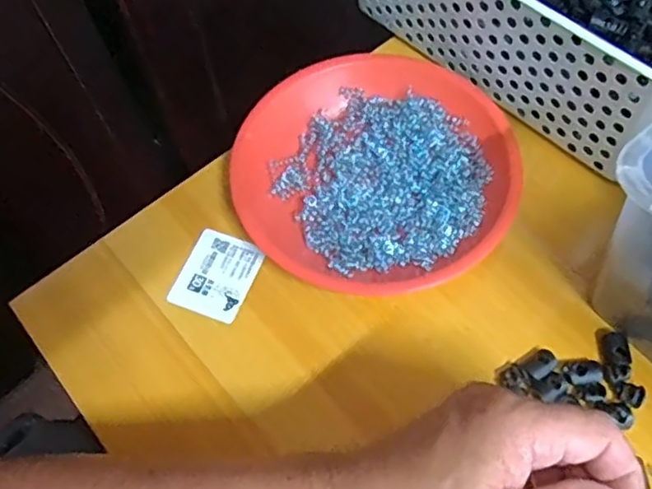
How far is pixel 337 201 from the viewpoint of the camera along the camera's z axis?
0.42m

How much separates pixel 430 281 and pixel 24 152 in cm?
48.6

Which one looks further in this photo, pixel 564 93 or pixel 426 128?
pixel 426 128

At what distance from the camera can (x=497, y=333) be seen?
39.2cm

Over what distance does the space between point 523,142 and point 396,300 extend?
176mm

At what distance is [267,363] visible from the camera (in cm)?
38.2

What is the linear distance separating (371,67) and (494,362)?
242mm

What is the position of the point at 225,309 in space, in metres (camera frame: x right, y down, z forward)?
(-0.067, 0.043, 0.405)

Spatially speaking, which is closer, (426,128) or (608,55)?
(608,55)

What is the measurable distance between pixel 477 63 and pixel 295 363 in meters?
0.26

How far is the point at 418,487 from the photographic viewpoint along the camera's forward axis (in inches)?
9.56

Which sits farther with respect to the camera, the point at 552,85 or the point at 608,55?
the point at 552,85

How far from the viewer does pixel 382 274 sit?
0.39 m

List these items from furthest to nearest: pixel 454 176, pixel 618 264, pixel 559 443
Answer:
pixel 454 176 → pixel 618 264 → pixel 559 443

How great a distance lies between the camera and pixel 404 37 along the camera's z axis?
49.9 cm

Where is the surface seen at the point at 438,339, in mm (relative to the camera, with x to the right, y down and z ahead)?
(71, 60, 388)

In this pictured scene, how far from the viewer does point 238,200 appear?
0.41m

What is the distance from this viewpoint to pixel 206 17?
60.7 cm

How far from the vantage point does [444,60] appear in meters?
0.48

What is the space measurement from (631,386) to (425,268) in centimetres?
13.9

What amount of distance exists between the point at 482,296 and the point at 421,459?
0.18 m

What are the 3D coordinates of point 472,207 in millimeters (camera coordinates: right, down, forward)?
(98, -25, 408)

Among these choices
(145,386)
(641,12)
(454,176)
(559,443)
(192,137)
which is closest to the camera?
(559,443)
